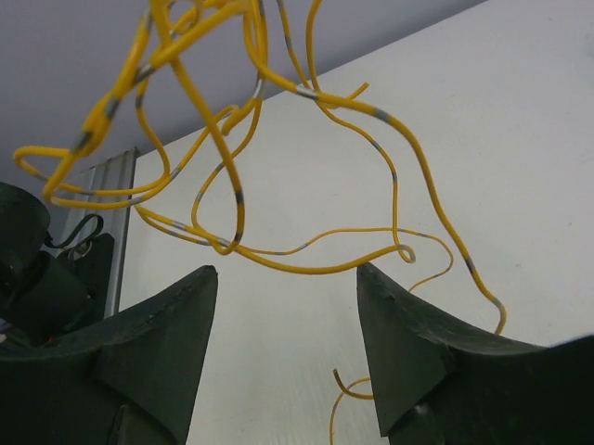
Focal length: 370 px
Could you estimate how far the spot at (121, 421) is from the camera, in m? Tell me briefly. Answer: The spot at (121, 421) sits 0.072m from the camera.
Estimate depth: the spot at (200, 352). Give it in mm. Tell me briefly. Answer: Looking through the camera, the spot at (200, 352) is about 126mm away.
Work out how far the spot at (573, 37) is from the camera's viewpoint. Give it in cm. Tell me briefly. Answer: The range from the camera to the spot at (573, 37) is 39.3cm.
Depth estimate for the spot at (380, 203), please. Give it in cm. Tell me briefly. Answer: Measured from the camera, the spot at (380, 203) is 32.8cm away.
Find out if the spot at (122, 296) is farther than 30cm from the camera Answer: yes
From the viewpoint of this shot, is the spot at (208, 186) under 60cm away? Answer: yes
